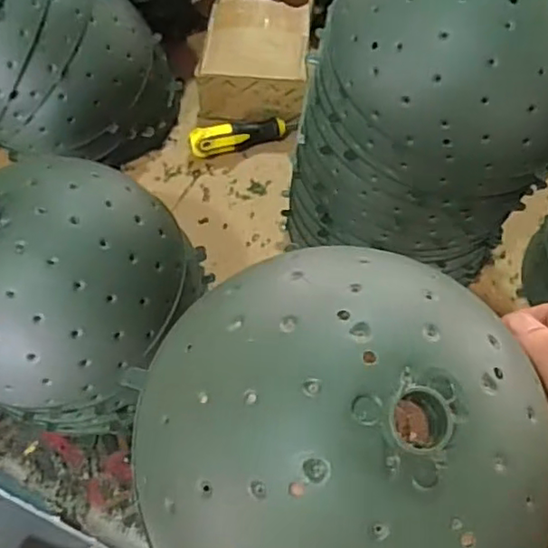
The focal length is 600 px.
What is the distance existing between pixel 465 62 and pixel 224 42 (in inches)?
15.06

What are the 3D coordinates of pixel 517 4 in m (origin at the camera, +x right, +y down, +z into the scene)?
(0.149, -0.165, 0.363)

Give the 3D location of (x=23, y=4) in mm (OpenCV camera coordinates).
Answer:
(-220, -238, 538)

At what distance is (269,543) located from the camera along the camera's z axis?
217 millimetres

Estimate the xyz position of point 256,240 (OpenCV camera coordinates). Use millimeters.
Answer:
(-18, -35, 635)

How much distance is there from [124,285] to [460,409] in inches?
10.87

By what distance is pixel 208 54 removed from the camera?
68.1 cm

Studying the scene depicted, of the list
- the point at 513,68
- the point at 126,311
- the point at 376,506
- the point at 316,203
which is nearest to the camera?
the point at 376,506

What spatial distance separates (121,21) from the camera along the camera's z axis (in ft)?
1.974

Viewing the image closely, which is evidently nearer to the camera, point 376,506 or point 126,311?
point 376,506

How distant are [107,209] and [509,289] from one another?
404mm

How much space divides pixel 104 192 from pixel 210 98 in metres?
0.285

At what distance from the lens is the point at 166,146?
0.706 m

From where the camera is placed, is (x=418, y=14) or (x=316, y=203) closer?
(x=418, y=14)

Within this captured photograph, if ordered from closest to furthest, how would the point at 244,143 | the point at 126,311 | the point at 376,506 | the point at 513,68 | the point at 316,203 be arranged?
the point at 376,506, the point at 513,68, the point at 126,311, the point at 316,203, the point at 244,143

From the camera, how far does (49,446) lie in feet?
1.701

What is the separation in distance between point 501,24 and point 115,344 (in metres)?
0.332

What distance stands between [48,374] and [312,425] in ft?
0.899

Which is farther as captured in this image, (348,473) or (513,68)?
(513,68)

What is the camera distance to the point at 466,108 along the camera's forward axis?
384 millimetres

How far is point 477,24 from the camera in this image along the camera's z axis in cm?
36.6

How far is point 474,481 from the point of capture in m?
0.218

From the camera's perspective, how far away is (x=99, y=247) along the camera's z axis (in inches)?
16.69
